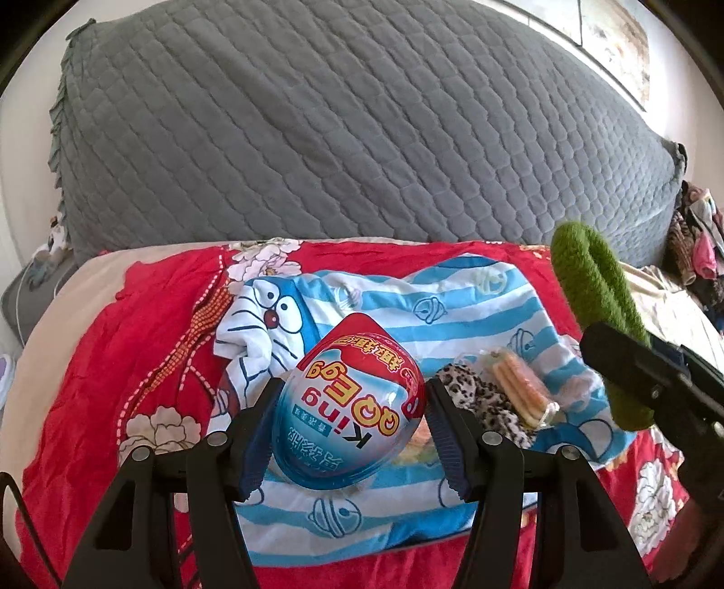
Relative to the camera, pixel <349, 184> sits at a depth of 17.0 inches.
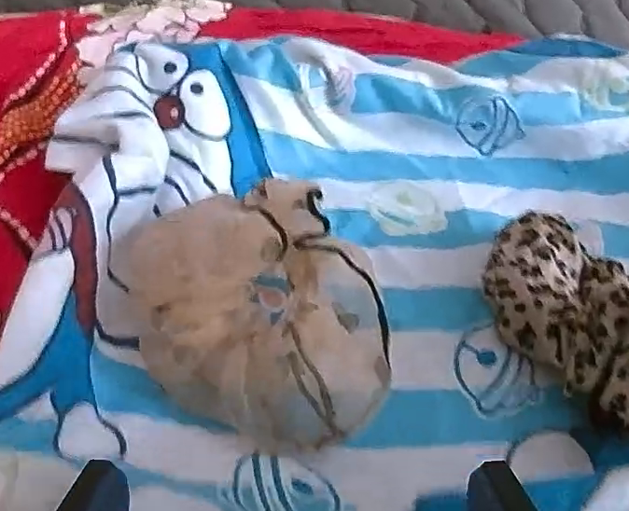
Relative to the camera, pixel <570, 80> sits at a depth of 10.9 inches.
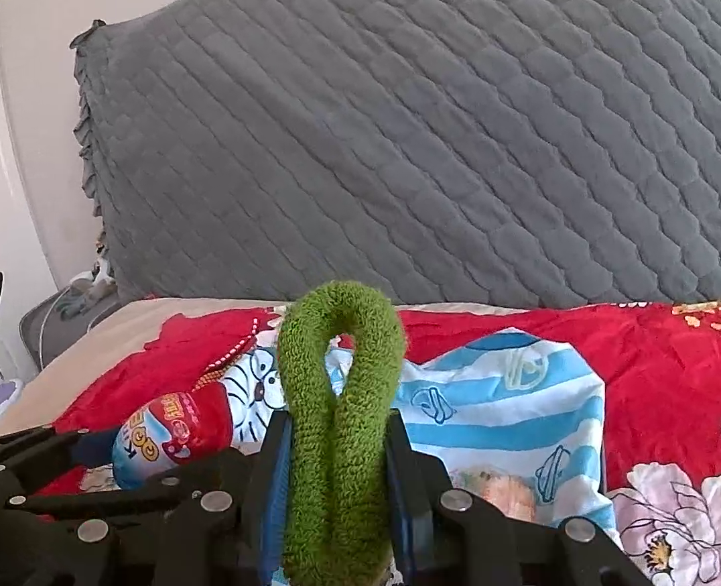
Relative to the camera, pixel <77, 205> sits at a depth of 43.7 inches.
